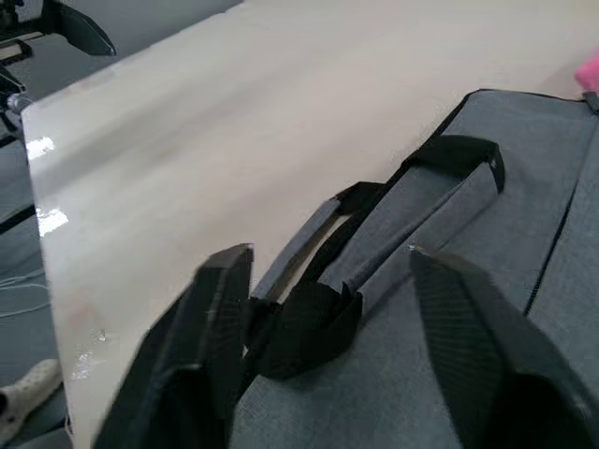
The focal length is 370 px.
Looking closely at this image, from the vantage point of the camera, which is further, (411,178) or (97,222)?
(97,222)

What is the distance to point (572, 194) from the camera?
0.671 feet

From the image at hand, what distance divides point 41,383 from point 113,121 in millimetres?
760

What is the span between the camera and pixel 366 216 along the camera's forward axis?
21.6cm

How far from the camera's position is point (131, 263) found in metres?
0.284

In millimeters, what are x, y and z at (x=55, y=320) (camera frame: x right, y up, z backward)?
(-176, -71, -266)

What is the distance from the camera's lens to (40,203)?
37.6 cm

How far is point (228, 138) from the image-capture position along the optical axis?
371 mm

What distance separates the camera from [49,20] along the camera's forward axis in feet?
0.943

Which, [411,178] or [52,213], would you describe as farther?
[52,213]

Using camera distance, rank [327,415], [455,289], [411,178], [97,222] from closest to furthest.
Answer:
[455,289] → [327,415] → [411,178] → [97,222]

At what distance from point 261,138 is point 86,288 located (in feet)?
0.648

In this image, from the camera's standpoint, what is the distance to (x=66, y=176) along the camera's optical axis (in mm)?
397

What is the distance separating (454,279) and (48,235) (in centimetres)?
37.1

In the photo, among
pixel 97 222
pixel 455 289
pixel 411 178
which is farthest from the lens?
pixel 97 222

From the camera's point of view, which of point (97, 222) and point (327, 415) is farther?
point (97, 222)

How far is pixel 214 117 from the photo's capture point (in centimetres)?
40.6

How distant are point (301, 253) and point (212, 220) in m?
0.086

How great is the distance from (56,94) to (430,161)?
0.614 meters

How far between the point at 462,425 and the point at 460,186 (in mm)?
152

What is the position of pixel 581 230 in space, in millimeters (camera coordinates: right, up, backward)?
(144, -4, -186)

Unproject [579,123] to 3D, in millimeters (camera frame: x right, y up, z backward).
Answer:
(194, 69, -251)

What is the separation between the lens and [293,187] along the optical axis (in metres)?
0.300
